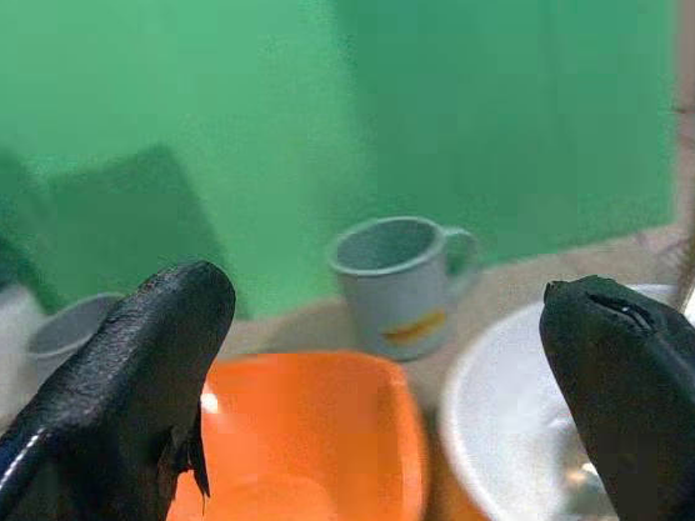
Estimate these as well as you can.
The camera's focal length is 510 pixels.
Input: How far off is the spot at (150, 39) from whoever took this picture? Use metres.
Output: Somewhere near 0.381 metres.
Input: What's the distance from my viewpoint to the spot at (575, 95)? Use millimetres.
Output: 390 millimetres from the camera.
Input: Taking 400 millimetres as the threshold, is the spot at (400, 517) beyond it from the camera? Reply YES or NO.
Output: NO
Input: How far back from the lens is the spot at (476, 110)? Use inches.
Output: About 15.7 inches from the camera.
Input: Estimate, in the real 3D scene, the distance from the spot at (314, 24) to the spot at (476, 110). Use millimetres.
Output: That's roughly 140 millimetres.
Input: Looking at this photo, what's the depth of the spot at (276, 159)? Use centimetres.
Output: Its depth is about 42.3 centimetres.
